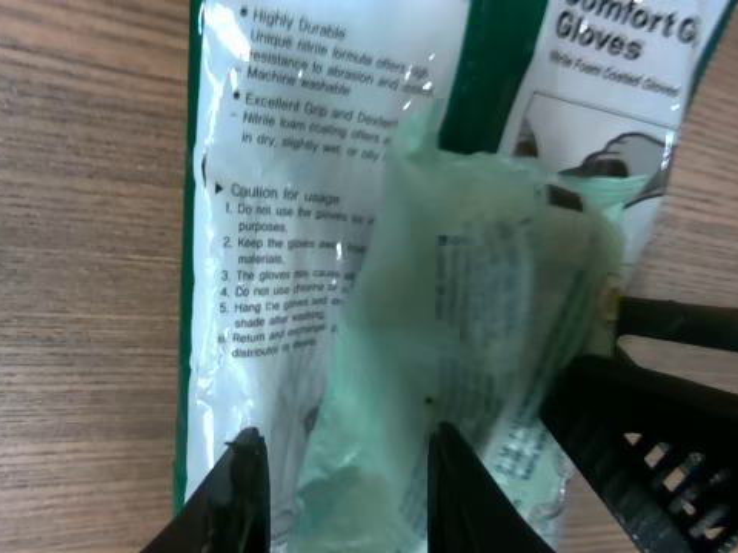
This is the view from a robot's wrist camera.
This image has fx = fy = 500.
<question>Looking at this photo, what's the depth of the spot at (605, 493)? Tell me briefly.</question>
<answer>The spot at (605, 493) sits about 4.0 inches away.</answer>
<question>Estimate the camera's range to the spot at (668, 217). Tell me briefly.</question>
<answer>Around 6.4 inches.</answer>
<question>Tell me how far it is between the spot at (132, 46) and the spot at (668, 217). Tell me briefly.</question>
<answer>Somewhere around 6.3 inches.</answer>
<question>Looking at this photo, what's the depth of the spot at (449, 160)? Tell me briefly.</question>
<answer>3.8 inches from the camera.</answer>
<question>Can you tell how far the spot at (240, 346) is from the camera? Tell me briefly.</question>
<answer>Around 4.3 inches.</answer>
<question>distance from camera to the spot at (132, 46)? Tell me briefly.</question>
<answer>About 4.0 inches from the camera.</answer>
<question>between the spot at (515, 168) and the spot at (638, 220) which is further from camera
Tell me briefly.</question>
<answer>The spot at (638, 220), it's more distant.</answer>
